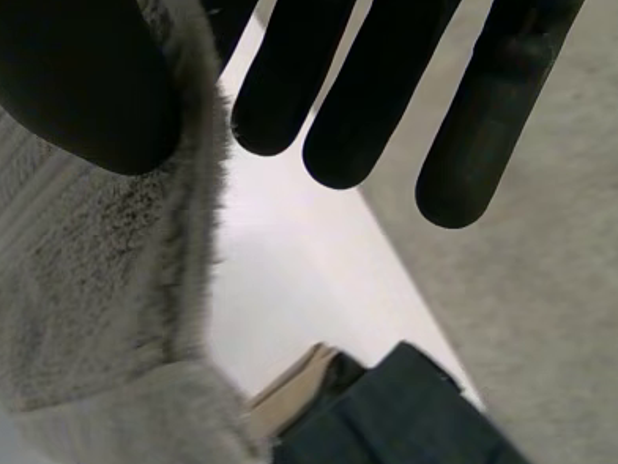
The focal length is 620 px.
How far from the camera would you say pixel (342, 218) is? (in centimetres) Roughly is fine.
71 cm.

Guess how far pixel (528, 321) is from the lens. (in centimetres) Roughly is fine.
72 cm.

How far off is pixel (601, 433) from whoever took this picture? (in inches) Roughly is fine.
28 in.

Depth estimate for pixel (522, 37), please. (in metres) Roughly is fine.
0.12 m.

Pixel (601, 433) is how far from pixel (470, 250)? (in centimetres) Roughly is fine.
24 cm.

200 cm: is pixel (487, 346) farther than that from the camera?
No.

